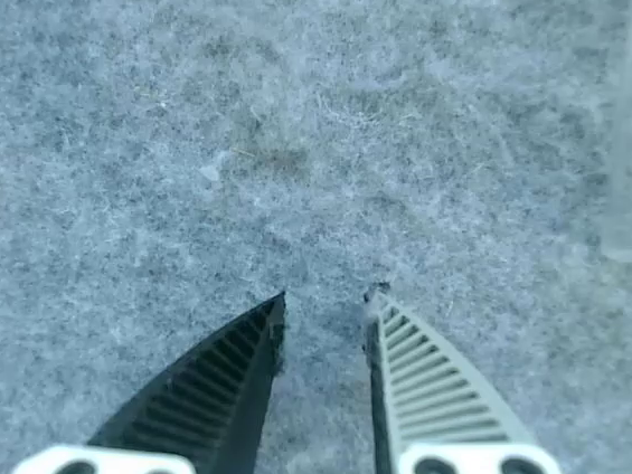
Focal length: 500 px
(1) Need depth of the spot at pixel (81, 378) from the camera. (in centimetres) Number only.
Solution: 13.6
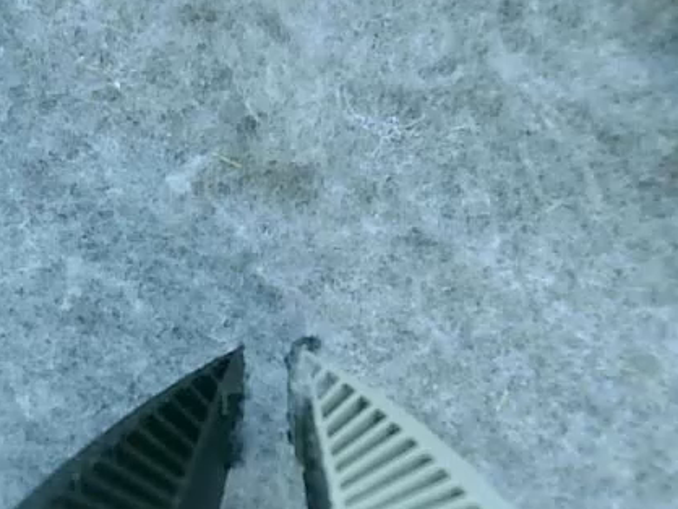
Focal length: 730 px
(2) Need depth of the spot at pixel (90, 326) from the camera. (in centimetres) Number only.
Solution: 13.3
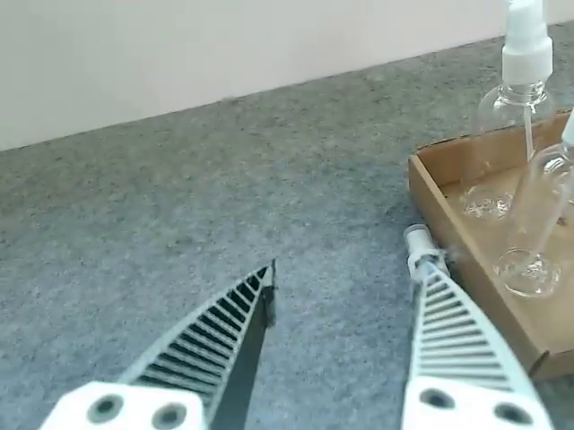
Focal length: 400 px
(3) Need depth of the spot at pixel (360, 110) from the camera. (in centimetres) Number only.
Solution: 39.6
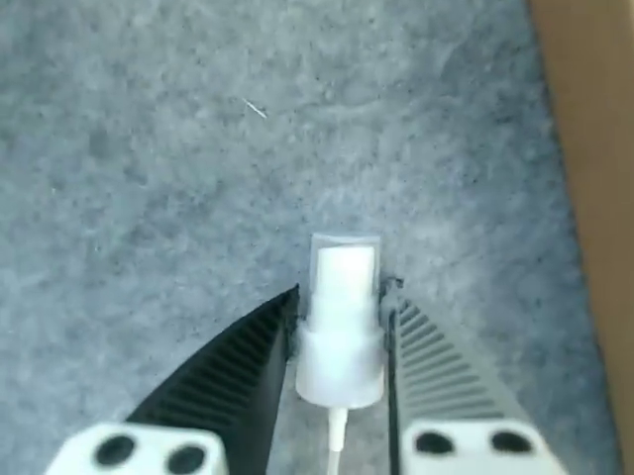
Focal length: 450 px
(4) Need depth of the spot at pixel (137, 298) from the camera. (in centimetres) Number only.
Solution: 12.9
